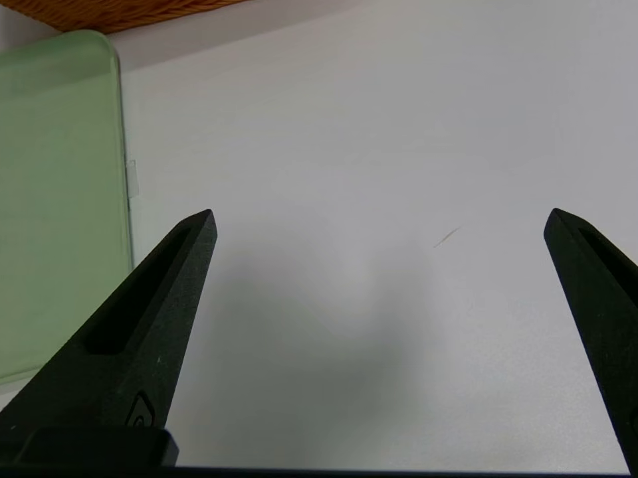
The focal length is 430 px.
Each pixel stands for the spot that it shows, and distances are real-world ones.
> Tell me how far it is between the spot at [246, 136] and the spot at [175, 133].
about 5.4 cm
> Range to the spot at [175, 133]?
about 32.2 cm
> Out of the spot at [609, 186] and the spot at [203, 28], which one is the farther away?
the spot at [203, 28]
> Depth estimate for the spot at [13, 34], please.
about 38.6 cm
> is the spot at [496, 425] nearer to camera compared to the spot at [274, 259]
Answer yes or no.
yes
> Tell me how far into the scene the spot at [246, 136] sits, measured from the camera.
about 31.2 cm
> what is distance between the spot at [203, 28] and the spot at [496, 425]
about 35.6 cm
